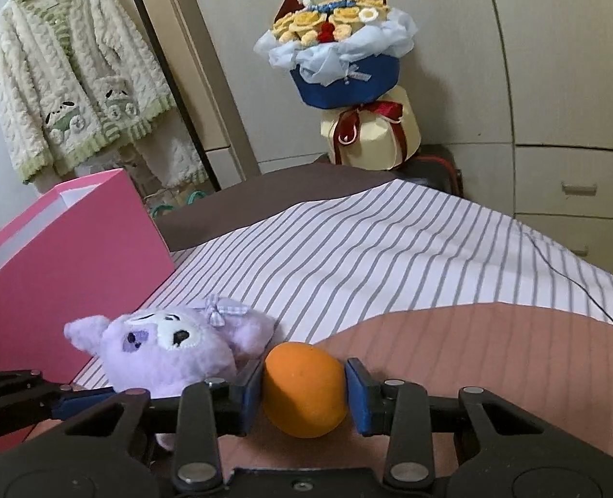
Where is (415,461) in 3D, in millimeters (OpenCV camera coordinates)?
(21, 40, 57)

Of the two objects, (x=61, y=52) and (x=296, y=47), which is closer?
(x=296, y=47)

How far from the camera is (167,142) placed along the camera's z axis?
46.20 inches

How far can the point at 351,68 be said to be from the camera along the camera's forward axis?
0.545 m

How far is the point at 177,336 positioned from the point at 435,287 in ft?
0.518

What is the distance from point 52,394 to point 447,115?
0.865 metres

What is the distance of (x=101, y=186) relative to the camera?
25.8cm

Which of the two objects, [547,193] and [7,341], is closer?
[7,341]

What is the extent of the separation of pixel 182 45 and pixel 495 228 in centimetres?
112.2

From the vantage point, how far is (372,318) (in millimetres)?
212

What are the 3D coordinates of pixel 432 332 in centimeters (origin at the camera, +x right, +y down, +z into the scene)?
(7.2, 4.6, 19.3)

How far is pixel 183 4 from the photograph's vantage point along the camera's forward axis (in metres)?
0.938

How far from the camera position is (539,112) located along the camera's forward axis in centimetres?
65.3

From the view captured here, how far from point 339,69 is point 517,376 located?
0.529m

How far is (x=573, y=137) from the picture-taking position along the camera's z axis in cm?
64.3

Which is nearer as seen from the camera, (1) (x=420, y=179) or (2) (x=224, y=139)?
(1) (x=420, y=179)

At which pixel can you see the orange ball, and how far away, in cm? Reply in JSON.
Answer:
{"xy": [302, 389], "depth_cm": 12.2}

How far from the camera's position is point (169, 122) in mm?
1148

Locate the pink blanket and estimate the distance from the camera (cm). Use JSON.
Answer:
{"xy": [515, 371], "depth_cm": 15.5}
